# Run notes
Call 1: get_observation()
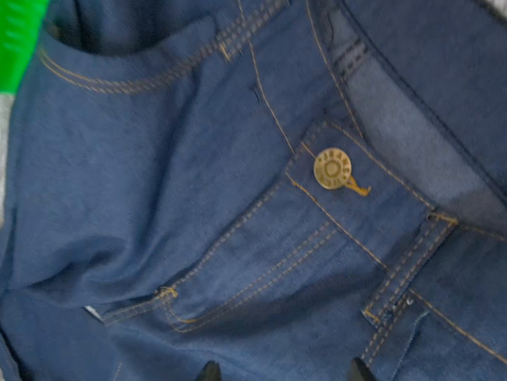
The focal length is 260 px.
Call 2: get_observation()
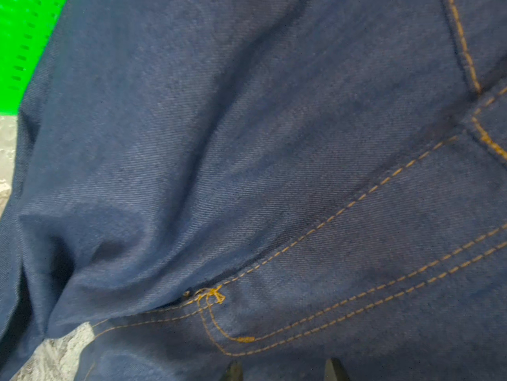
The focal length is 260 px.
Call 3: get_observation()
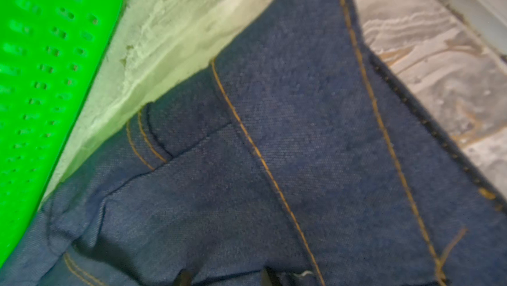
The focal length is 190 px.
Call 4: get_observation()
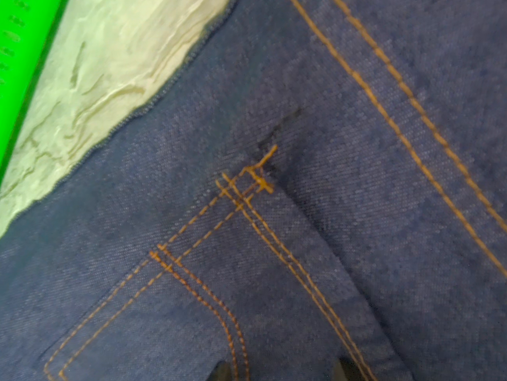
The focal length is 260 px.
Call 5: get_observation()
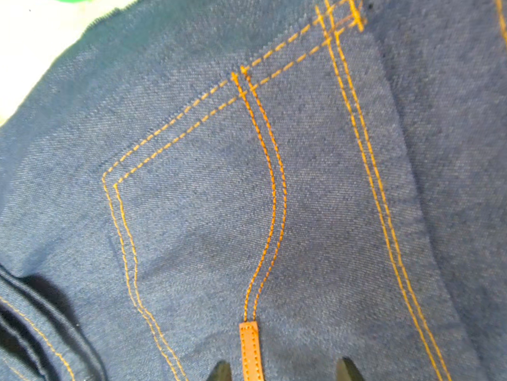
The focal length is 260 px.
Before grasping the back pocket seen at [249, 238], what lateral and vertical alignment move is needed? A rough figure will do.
1 centimeter left and 3 centimeters up, roughly.
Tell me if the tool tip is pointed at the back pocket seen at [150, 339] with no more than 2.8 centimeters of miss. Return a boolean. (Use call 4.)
false
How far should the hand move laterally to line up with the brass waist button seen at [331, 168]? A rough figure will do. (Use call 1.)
Just about 3 centimeters right.
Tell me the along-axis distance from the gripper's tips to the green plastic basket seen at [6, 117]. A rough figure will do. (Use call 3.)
It's 2 centimeters.
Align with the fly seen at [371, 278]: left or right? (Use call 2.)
Right, that's it.
